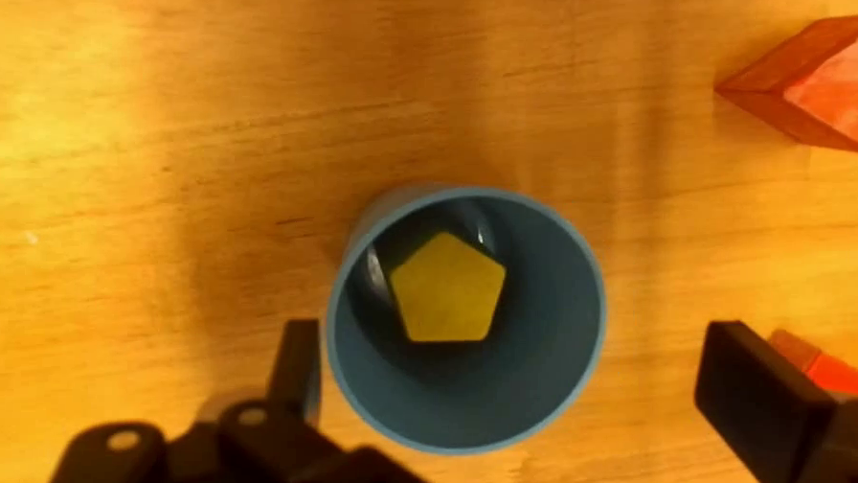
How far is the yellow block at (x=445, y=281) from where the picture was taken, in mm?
238 mm

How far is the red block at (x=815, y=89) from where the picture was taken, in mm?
224 mm

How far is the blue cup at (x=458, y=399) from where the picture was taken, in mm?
215 mm

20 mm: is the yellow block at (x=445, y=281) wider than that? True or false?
true

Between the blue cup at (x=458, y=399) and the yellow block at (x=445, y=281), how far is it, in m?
0.043 m

